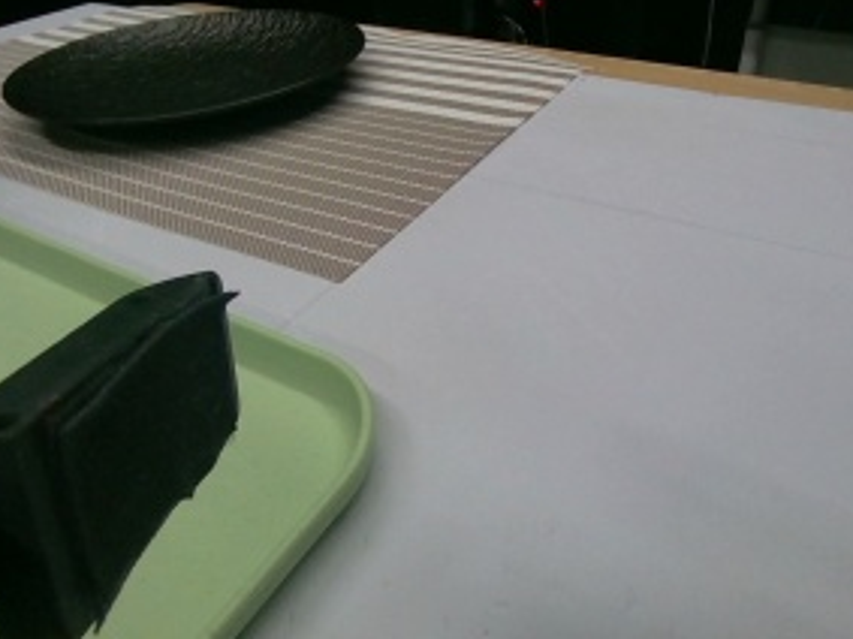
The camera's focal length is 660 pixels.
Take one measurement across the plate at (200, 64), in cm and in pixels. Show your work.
Real size ~ 20.2 cm
Edge pixels: (3, 97), (363, 37)
Size in the image = sqrt((363 - 3)**2 + (97 - 37)**2) = 365 px
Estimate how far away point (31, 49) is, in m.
0.498
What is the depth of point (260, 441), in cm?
18.1
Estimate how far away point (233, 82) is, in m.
0.396
